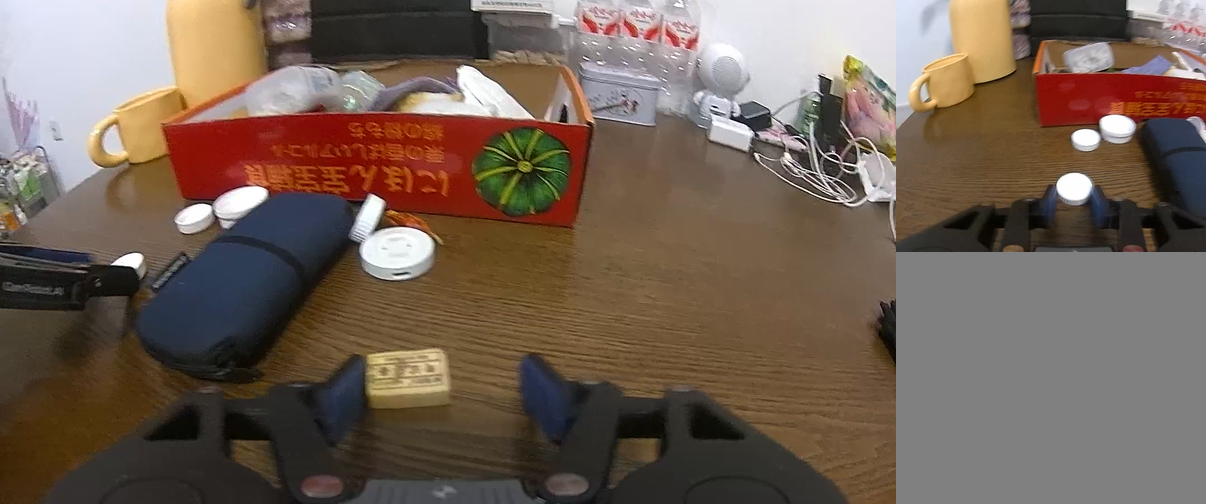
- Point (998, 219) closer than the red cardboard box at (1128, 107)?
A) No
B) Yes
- B) Yes
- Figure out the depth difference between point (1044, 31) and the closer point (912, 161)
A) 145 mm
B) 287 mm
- B) 287 mm
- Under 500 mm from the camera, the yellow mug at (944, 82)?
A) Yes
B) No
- A) Yes
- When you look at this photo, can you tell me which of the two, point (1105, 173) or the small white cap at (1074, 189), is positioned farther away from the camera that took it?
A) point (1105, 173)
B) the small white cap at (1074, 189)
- A) point (1105, 173)
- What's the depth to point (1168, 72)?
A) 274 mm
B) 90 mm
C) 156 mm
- A) 274 mm
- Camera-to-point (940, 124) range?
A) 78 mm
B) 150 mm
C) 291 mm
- C) 291 mm
